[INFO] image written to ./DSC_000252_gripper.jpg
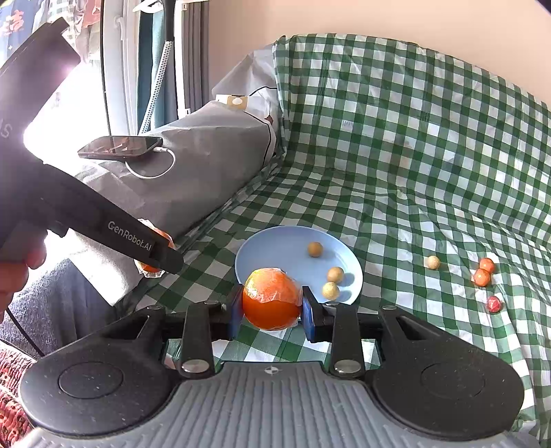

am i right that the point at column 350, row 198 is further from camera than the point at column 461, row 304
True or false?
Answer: True
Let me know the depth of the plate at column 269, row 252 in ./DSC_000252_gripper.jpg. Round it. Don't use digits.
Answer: Forty-three centimetres
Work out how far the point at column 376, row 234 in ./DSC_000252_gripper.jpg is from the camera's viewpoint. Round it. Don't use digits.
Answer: Fifty centimetres
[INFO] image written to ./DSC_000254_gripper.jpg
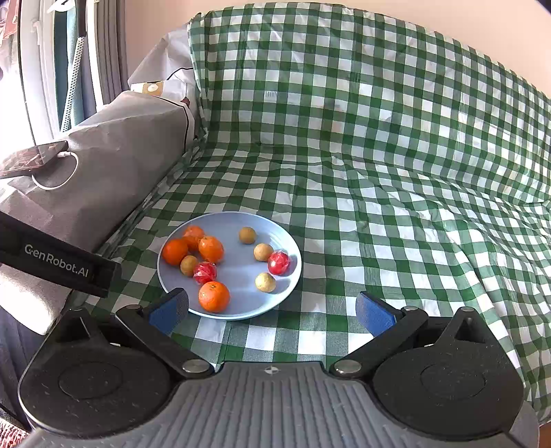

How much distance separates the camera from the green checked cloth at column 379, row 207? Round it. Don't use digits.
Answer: Forty-nine centimetres
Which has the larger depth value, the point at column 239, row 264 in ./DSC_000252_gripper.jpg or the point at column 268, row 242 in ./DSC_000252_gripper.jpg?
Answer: The point at column 268, row 242 in ./DSC_000252_gripper.jpg
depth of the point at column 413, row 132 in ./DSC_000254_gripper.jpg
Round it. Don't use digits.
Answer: Fifty-eight centimetres
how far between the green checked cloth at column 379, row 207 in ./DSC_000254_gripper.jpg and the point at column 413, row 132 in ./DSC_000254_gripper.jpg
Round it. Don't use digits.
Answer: Twenty-eight centimetres
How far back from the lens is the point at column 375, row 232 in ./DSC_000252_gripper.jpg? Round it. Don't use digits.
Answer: Fifty-one centimetres
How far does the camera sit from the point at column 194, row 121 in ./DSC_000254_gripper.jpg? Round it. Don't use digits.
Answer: Fifty-five centimetres
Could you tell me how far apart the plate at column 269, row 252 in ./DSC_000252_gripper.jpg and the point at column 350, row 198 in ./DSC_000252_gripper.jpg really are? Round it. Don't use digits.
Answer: Twenty-eight centimetres
